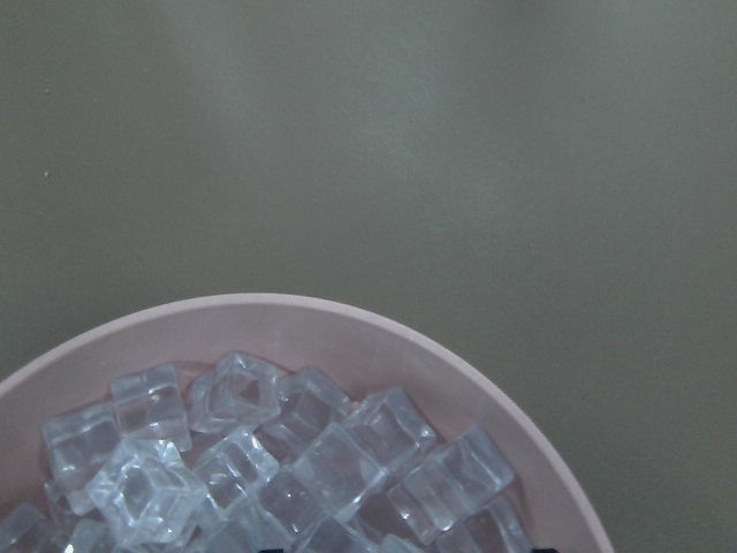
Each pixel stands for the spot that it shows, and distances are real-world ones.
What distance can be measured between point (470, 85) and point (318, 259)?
0.149 m

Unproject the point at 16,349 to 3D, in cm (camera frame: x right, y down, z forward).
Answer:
(-16.6, 3.3, 25.1)

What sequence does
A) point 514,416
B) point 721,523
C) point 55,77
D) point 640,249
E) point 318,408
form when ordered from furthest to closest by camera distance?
point 55,77, point 640,249, point 721,523, point 318,408, point 514,416

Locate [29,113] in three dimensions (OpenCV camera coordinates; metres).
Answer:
(-0.193, -0.094, 0.302)

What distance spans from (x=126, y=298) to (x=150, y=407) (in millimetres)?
107

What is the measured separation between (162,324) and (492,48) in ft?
0.921

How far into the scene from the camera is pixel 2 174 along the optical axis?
0.286m

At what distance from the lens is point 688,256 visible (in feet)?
0.957

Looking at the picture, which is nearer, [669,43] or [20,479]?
[20,479]

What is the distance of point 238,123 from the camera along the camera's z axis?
30.8 centimetres

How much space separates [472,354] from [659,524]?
110 millimetres

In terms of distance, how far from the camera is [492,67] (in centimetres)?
33.6

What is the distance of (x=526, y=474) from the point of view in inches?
6.31

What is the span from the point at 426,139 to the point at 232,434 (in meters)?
0.204

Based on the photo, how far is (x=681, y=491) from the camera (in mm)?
243

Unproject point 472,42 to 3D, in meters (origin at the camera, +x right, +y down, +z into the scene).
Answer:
(0.067, -0.153, 0.344)

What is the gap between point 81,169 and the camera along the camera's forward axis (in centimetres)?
29.0

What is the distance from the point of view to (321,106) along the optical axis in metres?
0.317

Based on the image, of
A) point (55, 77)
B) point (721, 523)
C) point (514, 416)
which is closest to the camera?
point (514, 416)

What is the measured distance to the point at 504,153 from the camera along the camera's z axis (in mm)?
311

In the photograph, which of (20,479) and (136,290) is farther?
(136,290)

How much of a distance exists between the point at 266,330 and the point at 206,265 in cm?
11.1

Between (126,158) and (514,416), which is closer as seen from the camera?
(514,416)
